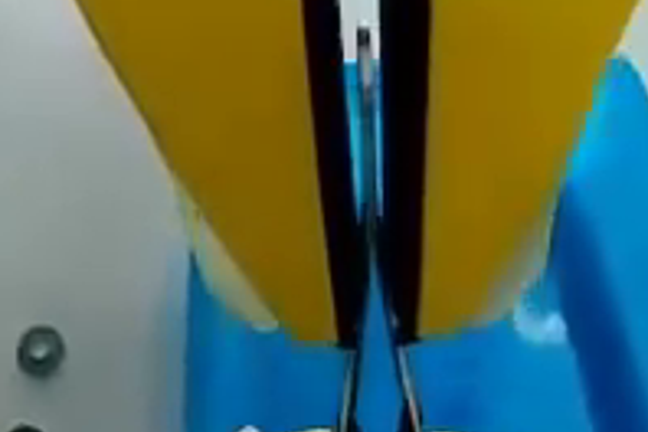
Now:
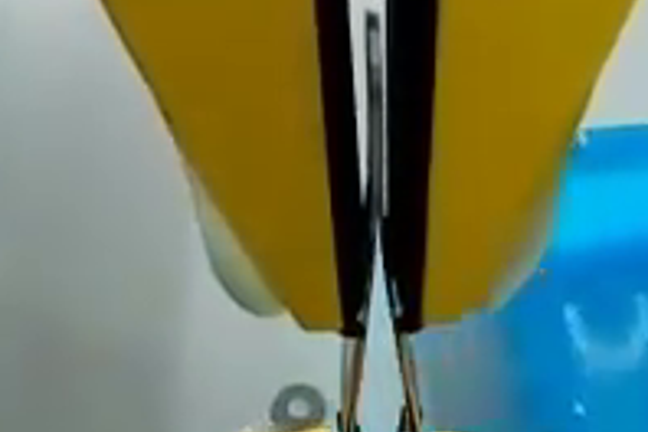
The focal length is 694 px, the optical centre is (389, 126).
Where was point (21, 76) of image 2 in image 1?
out of view
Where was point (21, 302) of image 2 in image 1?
out of view
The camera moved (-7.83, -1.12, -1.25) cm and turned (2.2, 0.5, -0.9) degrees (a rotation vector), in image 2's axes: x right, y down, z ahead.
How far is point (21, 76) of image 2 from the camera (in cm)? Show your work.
Match in image 1: out of view, so can't triangulate
Depth ~ 28.6 cm
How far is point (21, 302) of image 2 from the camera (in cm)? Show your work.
Match in image 1: out of view, so can't triangulate
Depth ~ 20.6 cm
